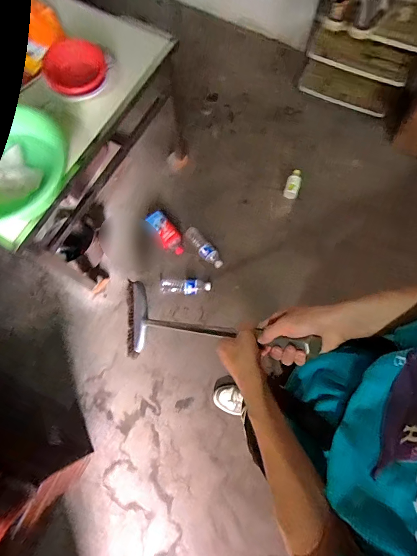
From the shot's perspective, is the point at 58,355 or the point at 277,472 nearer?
the point at 277,472

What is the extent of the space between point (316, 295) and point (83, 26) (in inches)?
56.22

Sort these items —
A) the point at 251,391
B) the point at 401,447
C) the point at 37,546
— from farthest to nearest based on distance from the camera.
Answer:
the point at 37,546 → the point at 251,391 → the point at 401,447

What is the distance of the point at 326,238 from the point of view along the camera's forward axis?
158.4 cm

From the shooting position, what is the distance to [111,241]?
1.48m

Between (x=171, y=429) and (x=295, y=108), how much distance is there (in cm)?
155.2

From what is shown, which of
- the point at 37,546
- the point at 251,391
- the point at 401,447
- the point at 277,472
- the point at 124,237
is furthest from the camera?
the point at 124,237

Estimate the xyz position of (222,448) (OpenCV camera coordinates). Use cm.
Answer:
(5.3, 64.6, 124.3)

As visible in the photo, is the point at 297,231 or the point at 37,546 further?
the point at 297,231

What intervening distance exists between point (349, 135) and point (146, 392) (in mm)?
1514

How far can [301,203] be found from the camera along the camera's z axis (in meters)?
1.57

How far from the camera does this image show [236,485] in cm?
120.8

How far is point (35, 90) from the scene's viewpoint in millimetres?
865

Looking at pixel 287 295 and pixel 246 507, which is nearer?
pixel 246 507

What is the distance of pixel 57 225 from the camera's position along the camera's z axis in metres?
1.42

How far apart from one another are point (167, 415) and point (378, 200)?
1401mm

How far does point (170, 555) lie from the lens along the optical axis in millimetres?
1132

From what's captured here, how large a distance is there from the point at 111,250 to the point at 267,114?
0.99m

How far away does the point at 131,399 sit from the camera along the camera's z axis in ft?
4.23

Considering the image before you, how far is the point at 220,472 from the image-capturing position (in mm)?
1224

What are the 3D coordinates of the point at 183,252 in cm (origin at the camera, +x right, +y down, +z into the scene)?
(-11.2, -11.4, 147.7)

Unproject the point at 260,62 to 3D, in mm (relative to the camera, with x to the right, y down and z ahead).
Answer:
(243, -1005, 1531)

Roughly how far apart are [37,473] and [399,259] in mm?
1735
